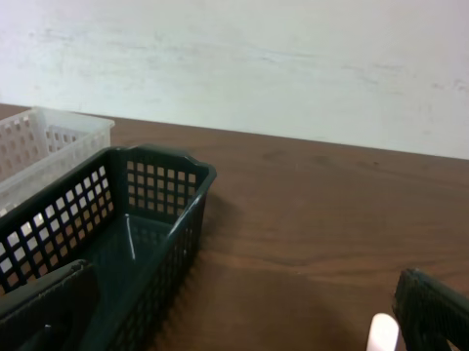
Query: Is the white basket at pixel 0,161 sitting left or right of the black basket at pixel 115,215 in the photo? Answer in JSON.
Result: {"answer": "left"}
Query: Suppose the gripper extends 16 centimetres forward. Do the fingertips end up beyond the point level with the black basket at pixel 115,215? Answer in JSON.
Result: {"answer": false}
Query: With the white basket at pixel 0,161 as the fixed target, is the black basket at pixel 115,215 moved down or up in the image? Answer in JSON.
Result: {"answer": "up"}
